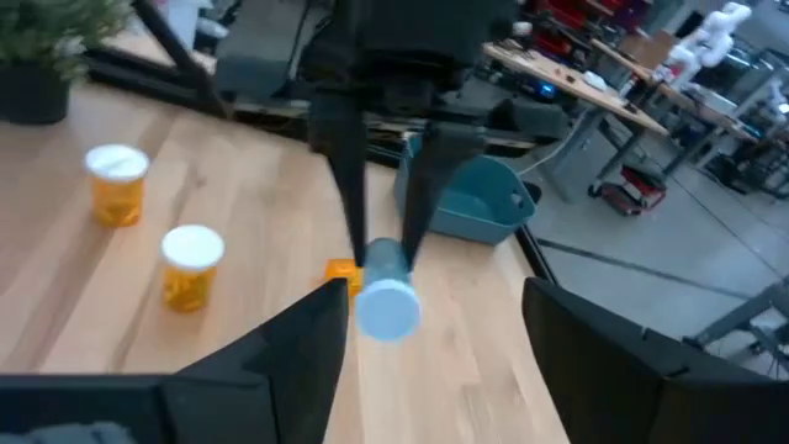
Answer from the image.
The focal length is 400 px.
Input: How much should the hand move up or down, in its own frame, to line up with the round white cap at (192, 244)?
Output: Down 0.070 meters
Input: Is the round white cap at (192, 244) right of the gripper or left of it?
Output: left
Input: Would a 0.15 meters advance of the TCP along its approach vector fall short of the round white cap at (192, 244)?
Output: Yes
